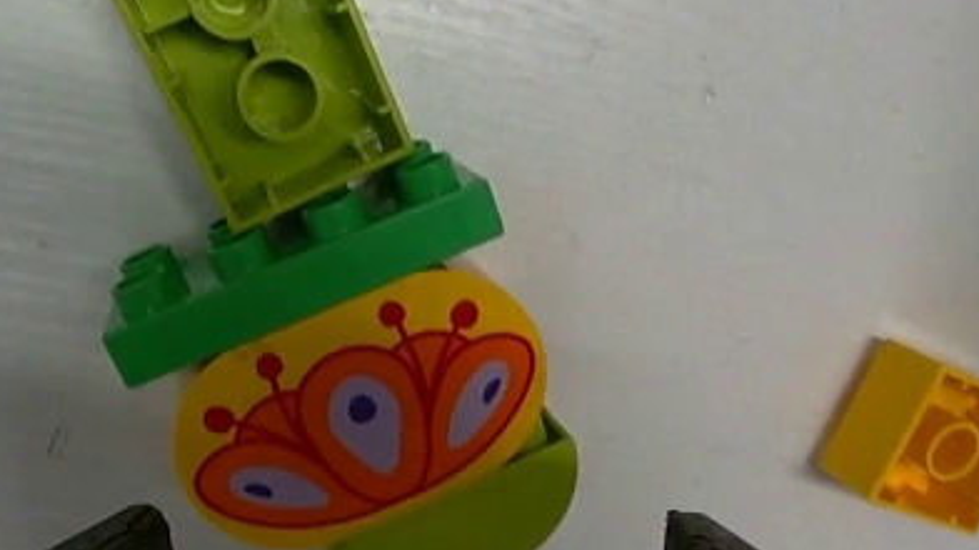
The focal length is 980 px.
Input: To slide the lime brick at (468, 528) toward the green brick at (305, 278), which way should I push it, right or left, from the camera's view?
Output: left
Input: Camera's view: is rightward or leftward the way to push the lime brick at (468, 528) so it ends up touching the green brick at (305, 278)?
Output: leftward
Input: To lose sight of the orange brick at (935, 441) as quickly as possible by panning, which way should the camera go, right or left?
Output: left
Input: Rotate the picture 90 degrees clockwise: which edge, top or bottom, is the orange brick at (935, 441) now closer to?
Output: bottom
Input: Dragging the lime plate at (223, 16) to the left in the image: away from the centre or toward the centre?
Output: away from the centre
Input: Scanning the photo bottom row first and moving up, which gets encountered earlier, the orange brick at (935, 441) or the green brick at (305, 278)?
Output: the orange brick
